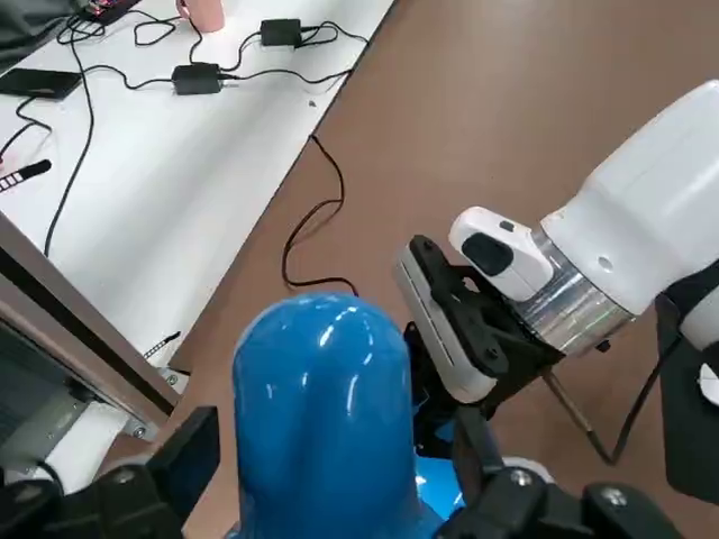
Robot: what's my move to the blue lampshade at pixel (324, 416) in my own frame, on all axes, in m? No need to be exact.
0.00 m to the left; 0.02 m up; 0.04 m back
